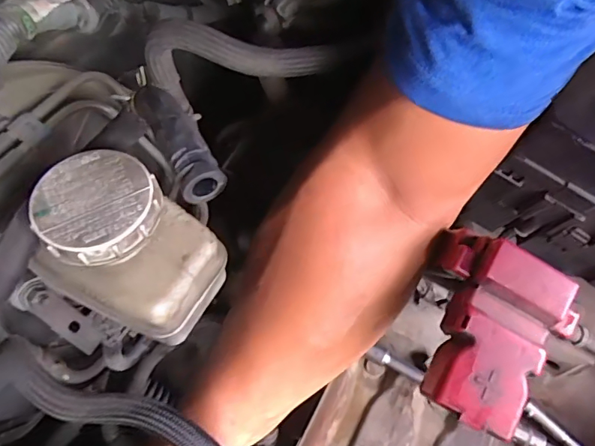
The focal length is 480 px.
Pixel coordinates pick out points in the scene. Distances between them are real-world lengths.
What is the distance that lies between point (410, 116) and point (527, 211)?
0.141 m

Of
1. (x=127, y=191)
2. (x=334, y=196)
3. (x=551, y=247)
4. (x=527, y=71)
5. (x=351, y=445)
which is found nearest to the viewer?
(x=527, y=71)

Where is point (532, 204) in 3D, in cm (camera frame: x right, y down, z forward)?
(15.7, -1.3, 31.8)

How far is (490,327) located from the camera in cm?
26.0

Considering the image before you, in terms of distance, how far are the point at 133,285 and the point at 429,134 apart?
165 mm

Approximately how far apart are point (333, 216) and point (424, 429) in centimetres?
26.0

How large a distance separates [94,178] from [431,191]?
0.570 feet

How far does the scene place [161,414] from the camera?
263mm

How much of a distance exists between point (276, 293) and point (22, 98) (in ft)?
0.638

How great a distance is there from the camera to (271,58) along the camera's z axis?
0.288 metres

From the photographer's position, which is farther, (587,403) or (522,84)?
(587,403)

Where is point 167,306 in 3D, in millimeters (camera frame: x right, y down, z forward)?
(-63, 40, 237)

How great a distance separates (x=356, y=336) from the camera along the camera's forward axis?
300 millimetres

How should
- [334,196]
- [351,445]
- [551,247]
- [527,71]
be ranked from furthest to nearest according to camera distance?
[351,445]
[551,247]
[334,196]
[527,71]

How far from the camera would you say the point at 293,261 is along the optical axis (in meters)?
0.287

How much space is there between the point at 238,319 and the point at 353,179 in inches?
4.46

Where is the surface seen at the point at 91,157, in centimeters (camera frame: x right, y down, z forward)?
(-9.8, -3.2, 23.2)

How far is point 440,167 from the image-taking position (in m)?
0.256

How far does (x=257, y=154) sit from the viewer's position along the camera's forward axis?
1.231 ft

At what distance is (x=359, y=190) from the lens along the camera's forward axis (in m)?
0.276

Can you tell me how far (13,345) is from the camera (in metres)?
0.291

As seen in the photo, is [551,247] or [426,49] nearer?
[426,49]
